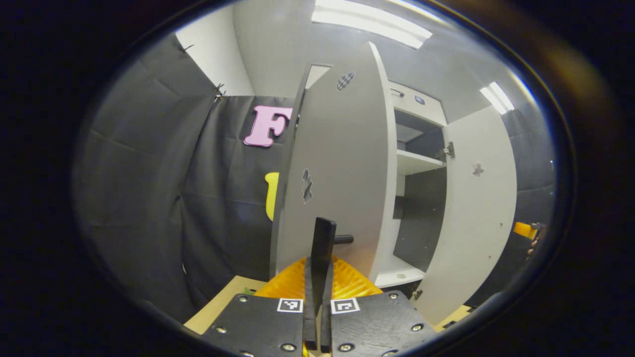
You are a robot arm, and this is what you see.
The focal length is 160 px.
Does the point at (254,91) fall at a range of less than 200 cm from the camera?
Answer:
Yep
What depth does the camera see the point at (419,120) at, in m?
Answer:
The point at (419,120) sits about 0.220 m away.
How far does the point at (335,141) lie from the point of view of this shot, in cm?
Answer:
Roughly 15.7 cm.
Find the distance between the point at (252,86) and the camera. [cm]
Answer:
Approximately 96.6 cm.
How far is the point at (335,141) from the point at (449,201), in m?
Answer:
That's roughly 0.211 m.
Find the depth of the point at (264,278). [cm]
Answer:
40.8 cm from the camera.
